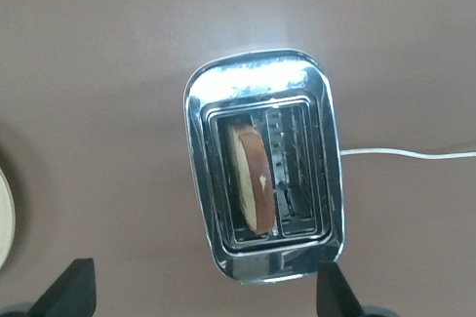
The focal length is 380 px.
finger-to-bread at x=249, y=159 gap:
19 cm
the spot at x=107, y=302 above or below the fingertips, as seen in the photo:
below
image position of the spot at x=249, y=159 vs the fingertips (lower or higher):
higher
